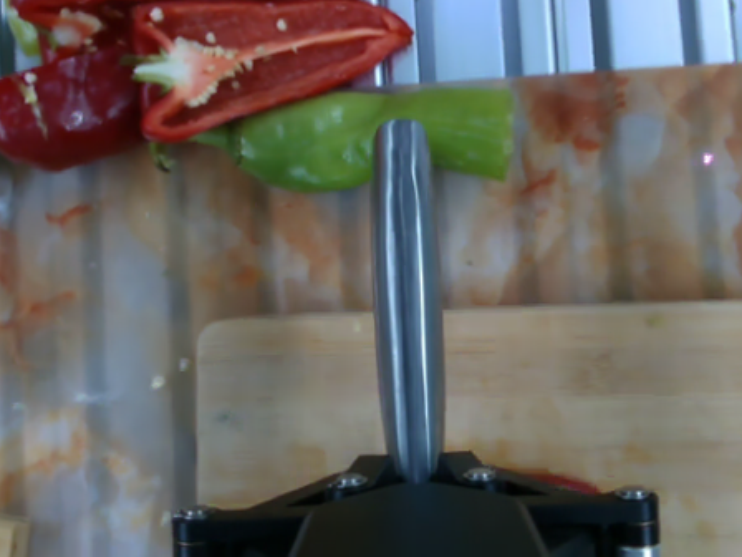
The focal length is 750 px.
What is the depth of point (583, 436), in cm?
31.6
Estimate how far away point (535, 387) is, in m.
0.32
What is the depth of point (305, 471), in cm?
32.2
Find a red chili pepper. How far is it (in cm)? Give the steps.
Location: (255, 57)
Edge pixels: (136, 74), (381, 60)
Size in pixels = sqrt((381 - 136)^2 + (74 - 60)^2) = 245 px
Actual size ≈ 10.6 cm
Distance = focal length * actual size / size in pixels = 750 * 10.6 / 245 = 32.4 cm
